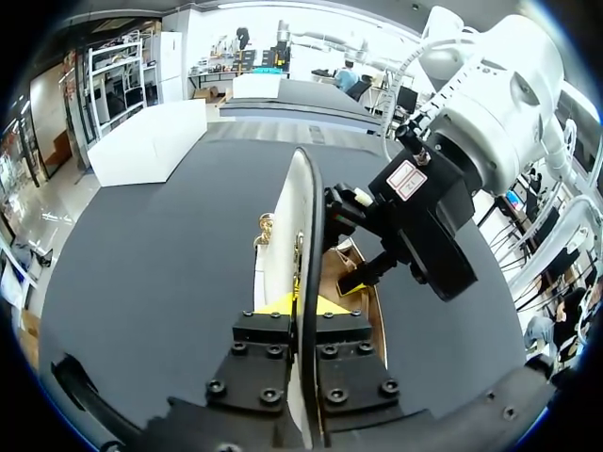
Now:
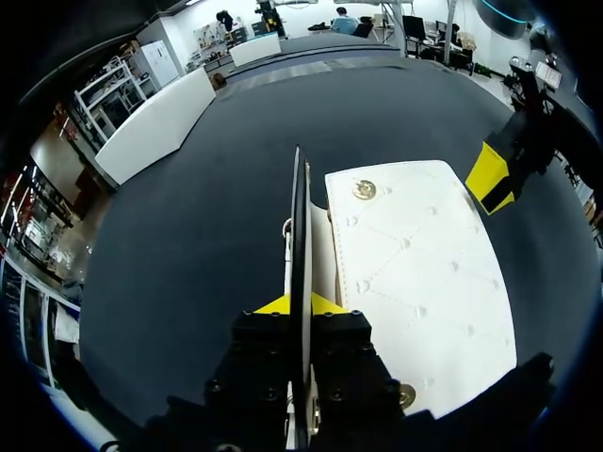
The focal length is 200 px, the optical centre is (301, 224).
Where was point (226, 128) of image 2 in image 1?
[208, 179]
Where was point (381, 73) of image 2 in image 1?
[353, 158]
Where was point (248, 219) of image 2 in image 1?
[215, 278]
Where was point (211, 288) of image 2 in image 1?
[182, 322]
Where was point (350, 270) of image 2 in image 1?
hidden
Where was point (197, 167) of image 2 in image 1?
[178, 211]
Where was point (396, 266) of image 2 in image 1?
hidden
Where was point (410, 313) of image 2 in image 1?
hidden
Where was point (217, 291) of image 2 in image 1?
[186, 325]
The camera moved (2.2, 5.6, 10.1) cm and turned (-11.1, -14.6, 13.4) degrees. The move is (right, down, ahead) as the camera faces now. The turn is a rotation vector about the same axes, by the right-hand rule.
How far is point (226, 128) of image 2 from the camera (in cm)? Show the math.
Same point in image 1: (208, 179)
Lens distortion: too large to triangulate
Estimated depth ≈ 40.4 cm
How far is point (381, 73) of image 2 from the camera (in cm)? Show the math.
Same point in image 1: (353, 158)
Lens distortion: too large to triangulate
Estimated depth ≈ 44.6 cm
